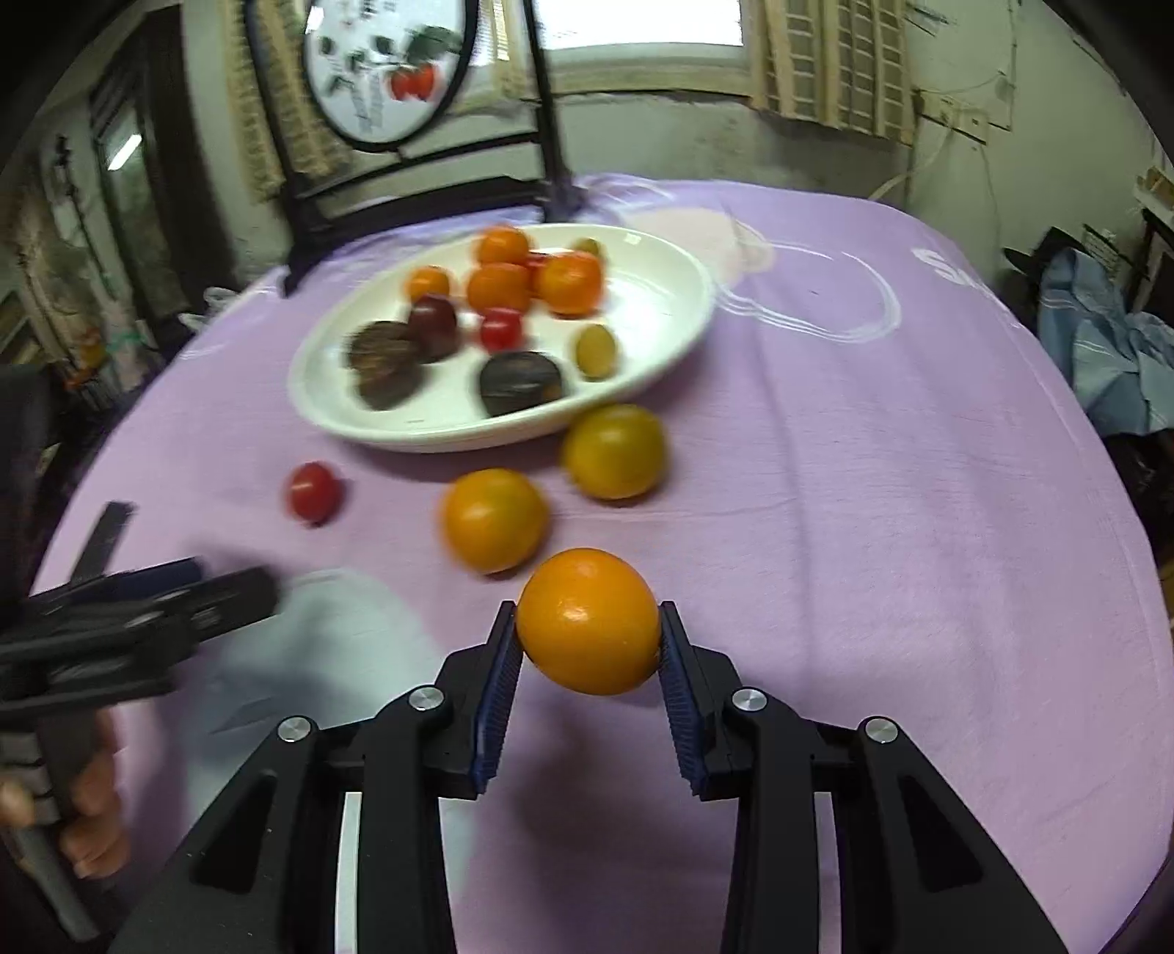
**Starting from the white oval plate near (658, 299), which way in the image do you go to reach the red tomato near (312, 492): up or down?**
down

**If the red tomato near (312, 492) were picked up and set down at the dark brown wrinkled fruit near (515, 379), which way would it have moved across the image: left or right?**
right

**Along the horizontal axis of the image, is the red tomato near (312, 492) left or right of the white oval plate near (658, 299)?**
left

